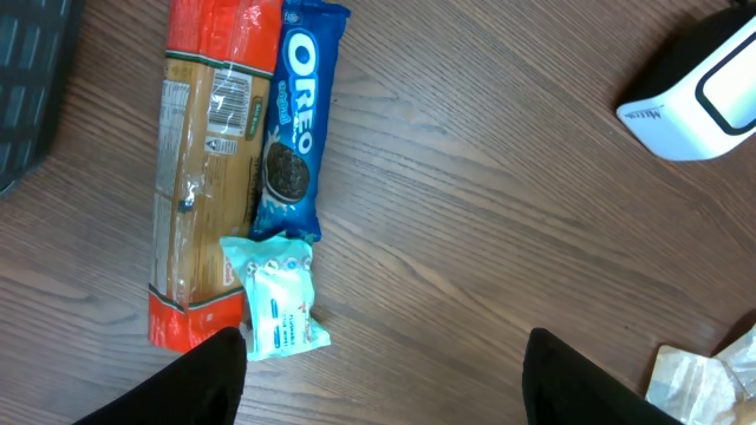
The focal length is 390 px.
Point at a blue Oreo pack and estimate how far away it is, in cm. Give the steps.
Position in the image: (302, 77)
Edge pixels: (267, 117), (326, 125)
Size in the image = √((326 − 267)² + (125 − 117)²) = 60 px
Actual size ≈ 4.5 cm
Distance from the camera = focal length × actual size / size in the image = 390 × 4.5 / 60 = 29.2 cm
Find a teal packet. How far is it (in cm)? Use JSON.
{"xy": [272, 263], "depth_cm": 30.3}
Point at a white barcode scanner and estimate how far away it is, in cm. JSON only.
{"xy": [686, 111], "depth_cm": 32.3}
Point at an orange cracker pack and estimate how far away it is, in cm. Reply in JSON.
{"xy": [225, 31], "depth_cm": 25.9}
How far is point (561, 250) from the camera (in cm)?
40.3
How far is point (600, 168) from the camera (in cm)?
38.9
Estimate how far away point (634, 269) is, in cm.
42.6
